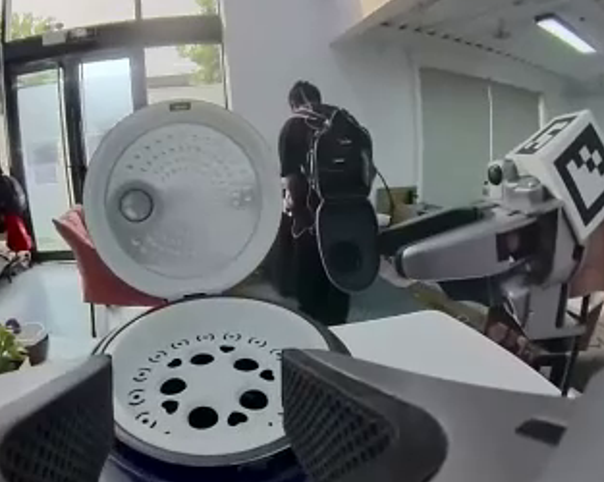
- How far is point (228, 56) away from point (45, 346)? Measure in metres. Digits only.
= 2.98
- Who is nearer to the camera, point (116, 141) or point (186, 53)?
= point (116, 141)
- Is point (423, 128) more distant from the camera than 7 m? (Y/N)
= N
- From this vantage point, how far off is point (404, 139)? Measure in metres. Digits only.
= 3.48
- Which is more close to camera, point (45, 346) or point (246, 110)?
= point (45, 346)
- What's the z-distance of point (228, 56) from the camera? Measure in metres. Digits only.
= 2.54
